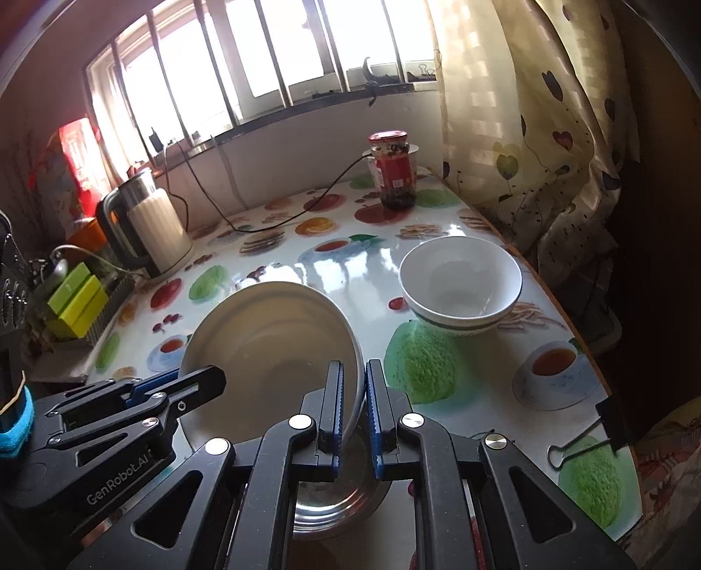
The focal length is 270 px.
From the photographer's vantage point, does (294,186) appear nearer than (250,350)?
No

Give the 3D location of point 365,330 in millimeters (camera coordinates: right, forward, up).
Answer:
(16, 274, -33)

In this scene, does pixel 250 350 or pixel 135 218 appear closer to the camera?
pixel 250 350

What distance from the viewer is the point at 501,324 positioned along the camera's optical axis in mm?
237

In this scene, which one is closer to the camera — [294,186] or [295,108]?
[295,108]

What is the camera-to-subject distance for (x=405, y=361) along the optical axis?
237mm

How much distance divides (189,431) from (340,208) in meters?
0.475

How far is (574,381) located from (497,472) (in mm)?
200

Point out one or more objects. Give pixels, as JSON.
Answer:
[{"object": "steel bowl", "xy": [333, 496]}]

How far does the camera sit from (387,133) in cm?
38.2

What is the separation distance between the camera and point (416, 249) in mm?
254

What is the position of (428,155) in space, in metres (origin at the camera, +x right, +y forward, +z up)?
(0.197, 0.589, 0.357)

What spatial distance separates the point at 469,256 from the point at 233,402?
0.239 meters

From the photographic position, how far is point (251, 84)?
1.655ft

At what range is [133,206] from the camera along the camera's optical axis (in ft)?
1.280

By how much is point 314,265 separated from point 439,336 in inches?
8.22

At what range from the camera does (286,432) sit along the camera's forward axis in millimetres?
73

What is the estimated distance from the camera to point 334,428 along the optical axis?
7.7 centimetres
